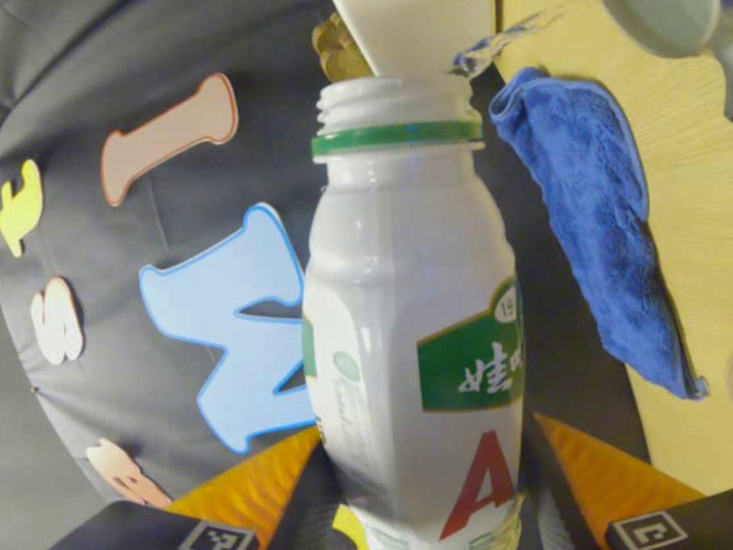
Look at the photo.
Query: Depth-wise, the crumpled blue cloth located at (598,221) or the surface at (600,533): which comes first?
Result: surface at (600,533)
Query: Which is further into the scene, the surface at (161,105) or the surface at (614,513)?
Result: surface at (161,105)
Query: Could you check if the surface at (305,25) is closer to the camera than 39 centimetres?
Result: No.
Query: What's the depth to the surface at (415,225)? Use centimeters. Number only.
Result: 8.8
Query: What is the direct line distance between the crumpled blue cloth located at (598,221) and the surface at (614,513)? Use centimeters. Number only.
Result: 35.7
